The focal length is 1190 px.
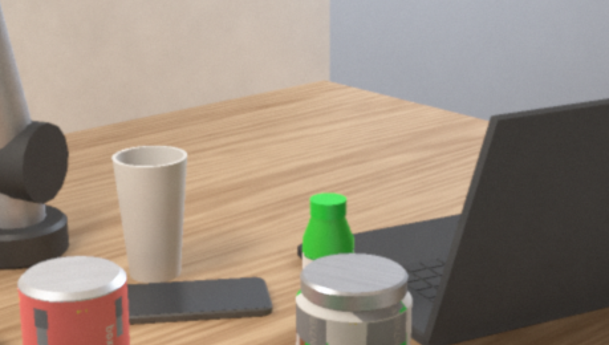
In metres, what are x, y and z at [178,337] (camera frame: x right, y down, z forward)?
(-0.103, 0.135, 0.968)

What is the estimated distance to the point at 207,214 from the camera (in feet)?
4.125

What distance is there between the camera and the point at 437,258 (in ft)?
3.619

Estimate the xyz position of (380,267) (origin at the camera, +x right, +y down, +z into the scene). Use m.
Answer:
(0.055, 0.069, 0.858)

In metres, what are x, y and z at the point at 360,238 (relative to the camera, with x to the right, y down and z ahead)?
(0.054, 0.064, 1.153)

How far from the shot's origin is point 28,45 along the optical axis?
150.0cm

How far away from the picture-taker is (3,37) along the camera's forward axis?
1048 mm

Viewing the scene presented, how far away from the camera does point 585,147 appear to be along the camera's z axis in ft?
2.877

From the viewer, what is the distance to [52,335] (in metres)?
0.785

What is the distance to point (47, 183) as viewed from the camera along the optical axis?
111.5cm

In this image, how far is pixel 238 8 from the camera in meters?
1.710

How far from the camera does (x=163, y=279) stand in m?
1.080
